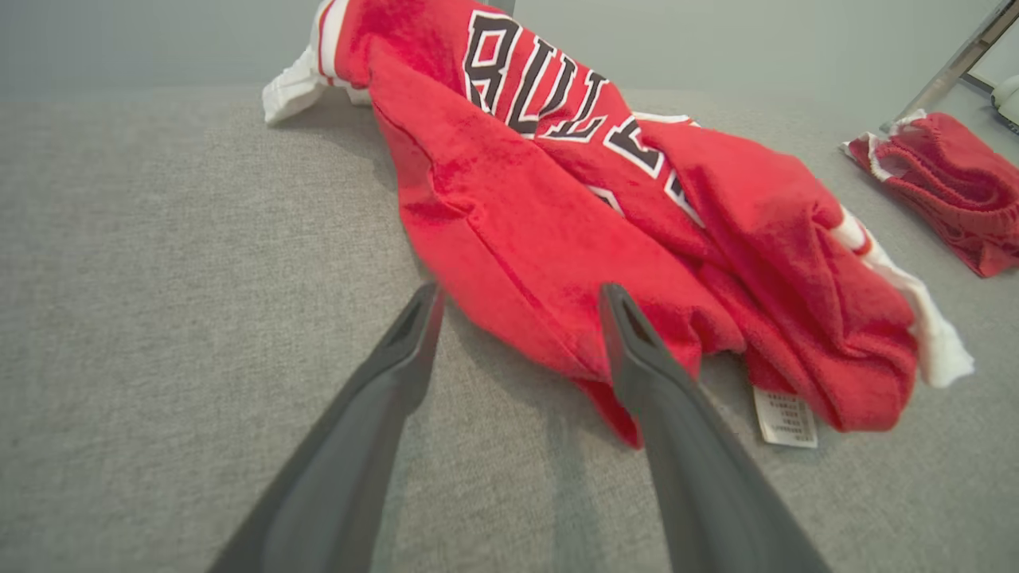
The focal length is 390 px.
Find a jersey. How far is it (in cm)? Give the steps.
Location: (573, 208)
Endpoints: (385, 138), (907, 399)
Apparent size = sqrt((907 - 385)^2 + (399 - 138)^2) = 584 px
Actual size ≈ 20.3 cm
Depth = focal length * actual size / apparent size = 390 * 20.3 / 584 = 13.6 cm
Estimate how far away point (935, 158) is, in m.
0.280
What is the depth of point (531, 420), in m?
0.127
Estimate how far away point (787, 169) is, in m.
0.137
